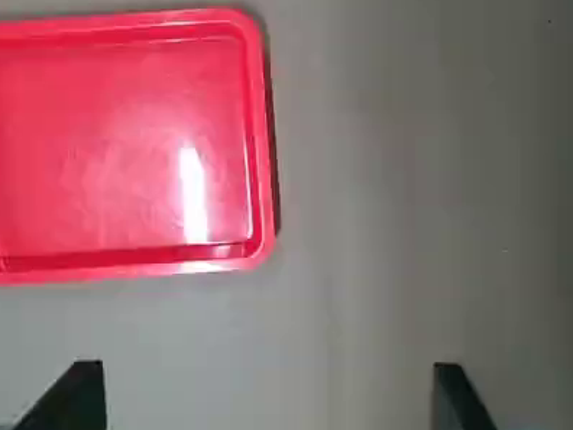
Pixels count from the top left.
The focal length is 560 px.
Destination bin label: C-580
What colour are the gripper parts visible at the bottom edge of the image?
The gripper parts at the bottom edge are black.
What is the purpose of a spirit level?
A spirit level is used to check whether a surface is perfectly horizontal or vertical.
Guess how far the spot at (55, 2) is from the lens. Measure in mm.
557
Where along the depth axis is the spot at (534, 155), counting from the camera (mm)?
588
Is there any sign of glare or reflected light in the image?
Yes, a bright reflection of light is visible on a shiny surface in the image.
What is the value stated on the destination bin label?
The destination bin label states C-580.
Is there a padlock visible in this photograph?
No, there is no padlock visible in the photograph.
